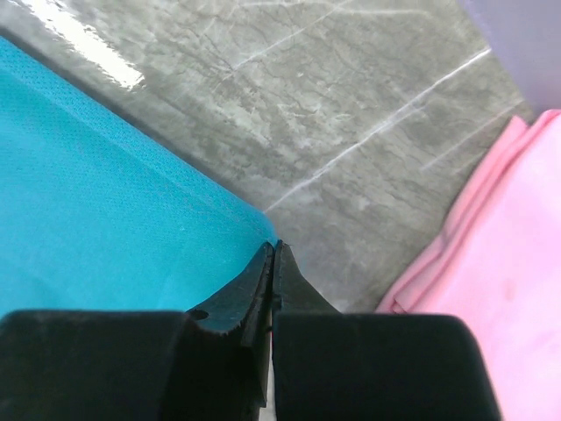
<question>Report the point-to-point distance between the surface at (382, 256) and the surface at (429, 131).</question>
<answer>9.1 cm.</answer>
<question>From this vantage point, how far off is the surface at (49, 396)?</question>
<answer>2.9 cm.</answer>
<question>what is distance between the surface at (479, 197) and the surface at (263, 258)</question>
<answer>17.9 cm.</answer>
